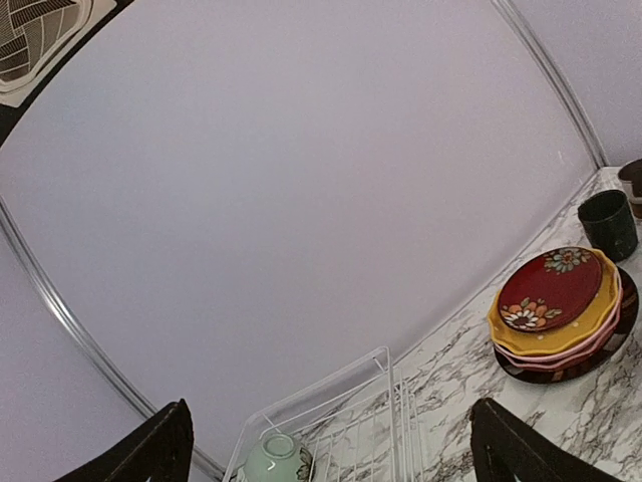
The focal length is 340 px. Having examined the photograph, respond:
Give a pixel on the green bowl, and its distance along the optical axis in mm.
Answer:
[273, 459], 441 mm

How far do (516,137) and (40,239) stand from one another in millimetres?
1068

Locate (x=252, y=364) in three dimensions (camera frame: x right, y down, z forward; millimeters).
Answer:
(-149, 229, 635)

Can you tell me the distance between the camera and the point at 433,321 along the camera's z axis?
2.147 feet

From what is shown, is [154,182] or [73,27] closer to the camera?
[154,182]

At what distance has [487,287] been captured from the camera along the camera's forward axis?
62.4 cm

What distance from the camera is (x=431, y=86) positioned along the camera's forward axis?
1.966 ft

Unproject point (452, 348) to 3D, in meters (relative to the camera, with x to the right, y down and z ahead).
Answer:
(0.219, 0.175, 0.546)

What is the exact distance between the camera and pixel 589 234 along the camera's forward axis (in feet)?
1.355

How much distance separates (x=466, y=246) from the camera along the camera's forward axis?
642 mm

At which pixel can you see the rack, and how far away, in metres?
[385,417], 0.511 metres

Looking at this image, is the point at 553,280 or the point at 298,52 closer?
the point at 553,280

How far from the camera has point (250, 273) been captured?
0.615 metres

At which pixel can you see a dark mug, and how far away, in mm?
[608, 223], 369 mm

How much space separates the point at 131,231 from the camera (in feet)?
1.923

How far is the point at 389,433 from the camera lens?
47.1cm

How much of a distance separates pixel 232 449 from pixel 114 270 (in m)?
0.467

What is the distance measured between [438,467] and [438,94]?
2.094 feet

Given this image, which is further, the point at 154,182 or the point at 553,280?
the point at 154,182

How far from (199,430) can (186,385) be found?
12.0cm
